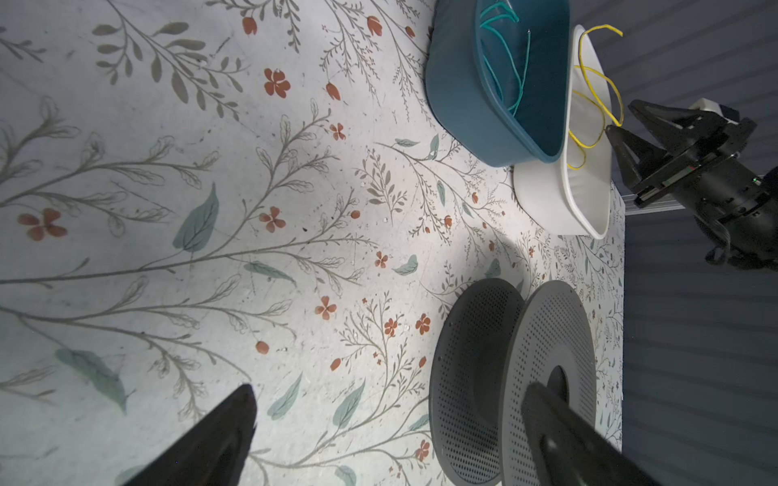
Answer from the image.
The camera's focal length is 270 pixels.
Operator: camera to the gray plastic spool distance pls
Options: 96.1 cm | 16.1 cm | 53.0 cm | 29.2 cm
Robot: 29.2 cm
